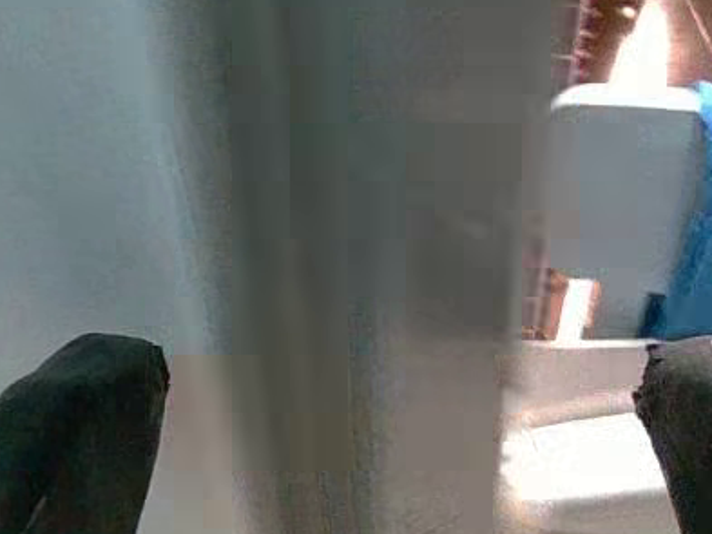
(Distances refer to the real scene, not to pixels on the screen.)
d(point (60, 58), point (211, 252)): 27 millimetres
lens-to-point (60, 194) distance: 93 millimetres
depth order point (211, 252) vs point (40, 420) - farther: Point (211, 252)
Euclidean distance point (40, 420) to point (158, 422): 33 millimetres
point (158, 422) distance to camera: 99 millimetres
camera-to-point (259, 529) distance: 94 millimetres
